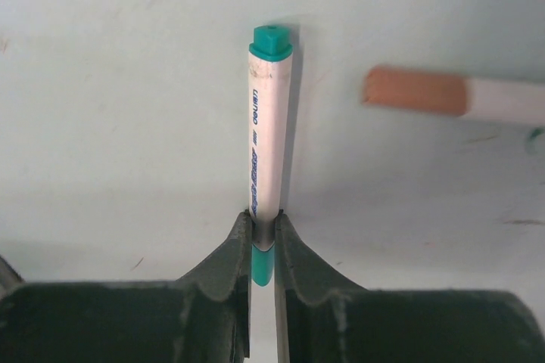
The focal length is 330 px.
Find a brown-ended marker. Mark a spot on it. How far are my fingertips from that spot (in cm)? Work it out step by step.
Where the fingertips would meet: at (264, 218), depth ~ 14.9 cm
Brown-ended marker: at (467, 97), depth ~ 9.9 cm
Forward = object depth - fingertip depth = 9.9 - 14.9 = -5.0 cm
Right of the fingertips ~ 6.3 cm
Down from the fingertips ~ -4.3 cm
Straight-line distance = sqrt(forward**2 + right**2 + down**2) = sqrt((-5.0)**2 + 6.3**2 + (-4.3)**2) = 9.1 cm
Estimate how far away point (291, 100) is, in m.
0.111
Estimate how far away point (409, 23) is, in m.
0.093
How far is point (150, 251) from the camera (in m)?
0.171
